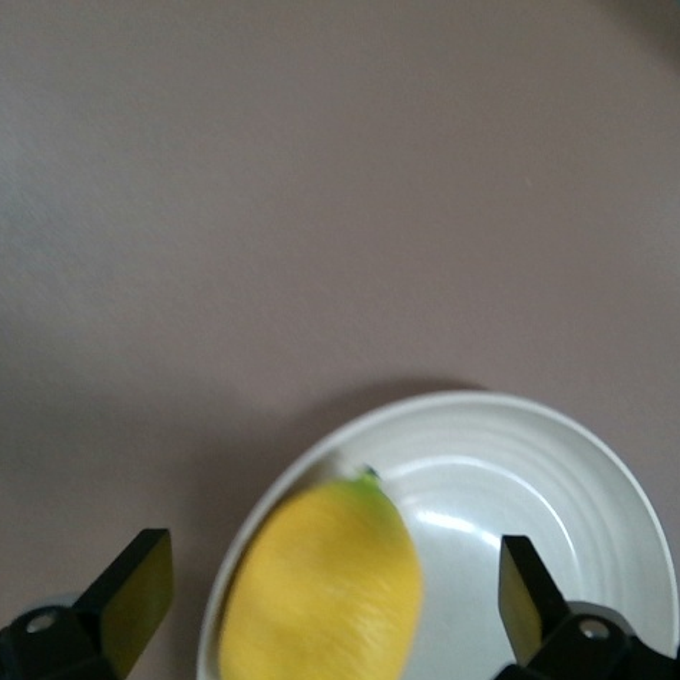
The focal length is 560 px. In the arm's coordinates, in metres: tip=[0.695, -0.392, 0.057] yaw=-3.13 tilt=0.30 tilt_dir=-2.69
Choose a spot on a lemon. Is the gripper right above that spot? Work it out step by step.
Lemon: pixel (326, 588)
Going straight down, the gripper lands at: (336, 560)
Error right in the image ≈ -0.004 m
Error up in the image ≈ -0.007 m
Image right, in the arm's axes = (cos(yaw), sin(yaw)) = (cos(-3.13), sin(-3.13)) = (-1.000, -0.012)
Image up, in the arm's axes = (-sin(yaw), cos(yaw)) = (0.012, -1.000)
Move = error right * image right + error up * image up = -0.004 * (-1.000, -0.012) + (-0.007) * (0.012, -1.000) = (0.004, 0.007) m
New position = tip + move = (0.695, -0.392) + (0.004, 0.007) = (0.699, -0.385) m
Distance to move = sqrt(0.004^2 + 0.007^2) = 0.008 m
Lined up (within 0.02 m)? 0.008 < 0.02, so yes
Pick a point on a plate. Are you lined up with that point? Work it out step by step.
Plate: pixel (568, 489)
Going straight down, the gripper lands at: (336, 560)
Error right in the image ≈ 0.113 m
Error up in the image ≈ 0.002 m
Image right, in the arm's axes = (cos(yaw), sin(yaw)) = (cos(-3.13), sin(-3.13)) = (-1.000, -0.012)
Image up, in the arm's axes = (-sin(yaw), cos(yaw)) = (0.012, -1.000)
Move = error right * image right + error up * image up = 0.113 * (-1.000, -0.012) + 0.002 * (0.012, -1.000) = (-0.113, -0.003) m
New position = tip + move = (0.695, -0.392) + (-0.113, -0.003) = (0.582, -0.395) m
Distance to move = sqrt((-0.113)^2 + (-0.003)^2) = 0.113 m
Lined up (within 0.02 m)? 0.113 >= 0.02, so no
